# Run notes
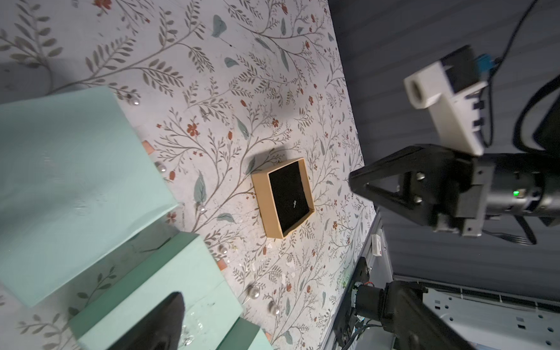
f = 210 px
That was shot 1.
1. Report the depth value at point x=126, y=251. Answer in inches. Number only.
7.0
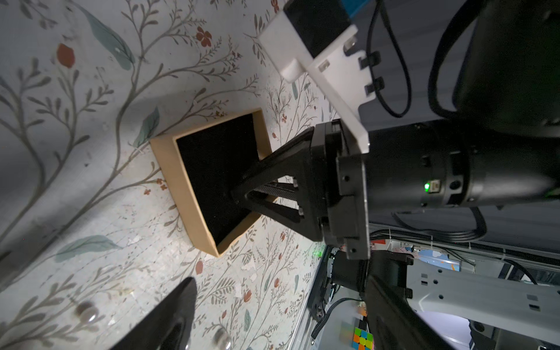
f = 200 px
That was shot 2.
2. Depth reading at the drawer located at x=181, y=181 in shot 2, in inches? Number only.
5.0
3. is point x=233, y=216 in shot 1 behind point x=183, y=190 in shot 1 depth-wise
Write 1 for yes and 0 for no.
1
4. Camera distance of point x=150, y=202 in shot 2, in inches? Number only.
5.3
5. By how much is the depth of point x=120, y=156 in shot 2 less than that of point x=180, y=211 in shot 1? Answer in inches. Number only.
3.8
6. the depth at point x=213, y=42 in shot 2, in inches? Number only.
6.7
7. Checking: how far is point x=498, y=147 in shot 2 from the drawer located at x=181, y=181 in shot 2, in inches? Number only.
7.0
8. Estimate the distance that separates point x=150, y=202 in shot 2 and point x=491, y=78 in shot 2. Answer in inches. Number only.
7.4
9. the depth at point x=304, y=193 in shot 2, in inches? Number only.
4.9
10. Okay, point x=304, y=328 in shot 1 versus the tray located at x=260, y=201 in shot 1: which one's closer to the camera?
tray located at x=260, y=201 in shot 1
